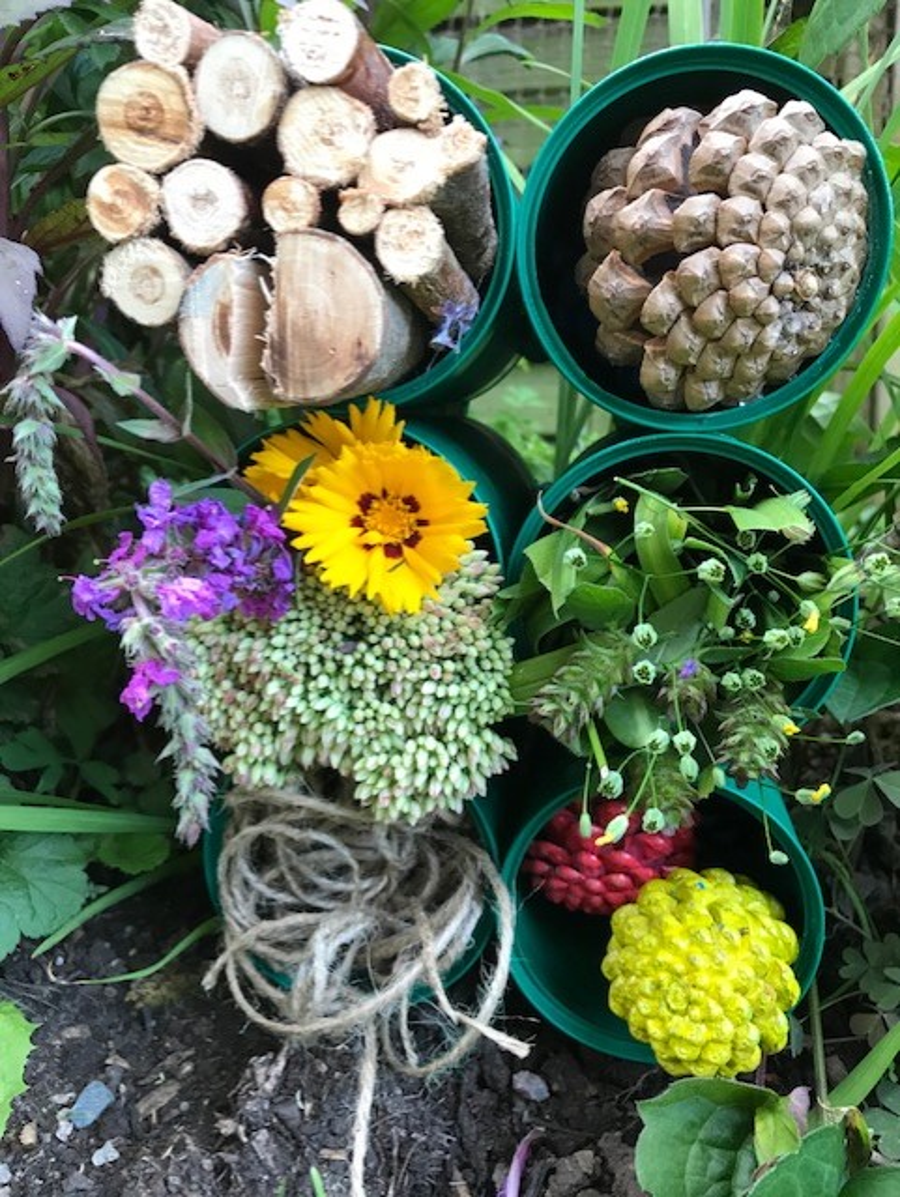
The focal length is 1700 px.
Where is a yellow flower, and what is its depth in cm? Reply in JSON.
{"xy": [386, 522], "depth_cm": 45.8}
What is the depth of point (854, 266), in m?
0.440
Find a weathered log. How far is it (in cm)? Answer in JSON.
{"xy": [335, 322], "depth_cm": 42.3}
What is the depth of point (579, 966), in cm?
52.4
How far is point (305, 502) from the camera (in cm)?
45.7
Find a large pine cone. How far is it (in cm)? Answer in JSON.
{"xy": [723, 247], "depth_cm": 42.5}
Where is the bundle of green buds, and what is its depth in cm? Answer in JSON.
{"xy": [363, 694], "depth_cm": 46.4}
